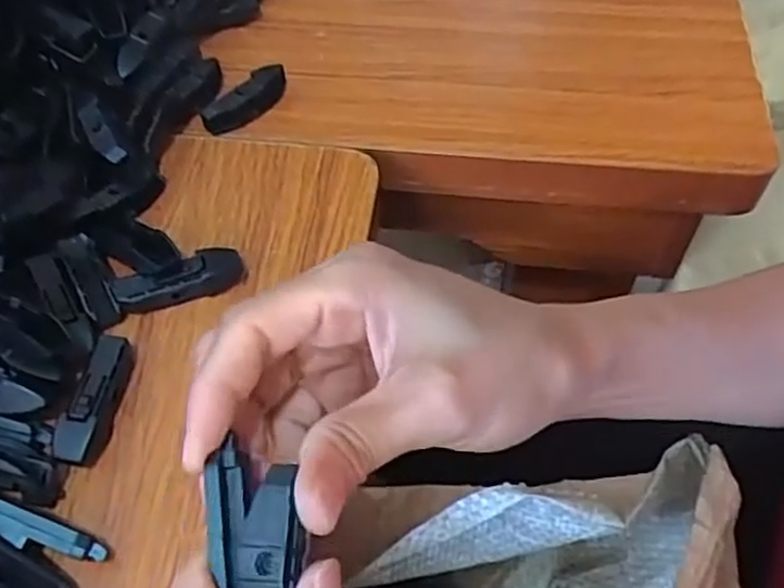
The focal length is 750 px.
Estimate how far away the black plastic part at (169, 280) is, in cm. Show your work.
Endpoints: (115, 301), (242, 259)
Actual size ≈ 5.9 cm
Apparent size = √((242 - 115)² + (301 - 259)²) = 134 px
Distance from the camera = focal length · actual size / apparent size = 750 · 5.9 / 134 = 33.0 cm
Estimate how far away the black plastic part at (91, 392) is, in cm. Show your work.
Endpoints: (122, 337), (69, 464)
Actual size ≈ 5.5 cm
Apparent size = √((122 - 69)² + (464 - 337)²) = 138 px
Distance from the camera = focal length · actual size / apparent size = 750 · 5.5 / 138 = 29.9 cm
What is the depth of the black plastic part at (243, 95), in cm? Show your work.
Endpoints: (206, 130), (284, 71)
Actual size ≈ 5.3 cm
Apparent size = √((284 - 206)² + (130 - 71)²) = 98 px
Distance from the camera = focal length · actual size / apparent size = 750 · 5.3 / 98 = 40.6 cm
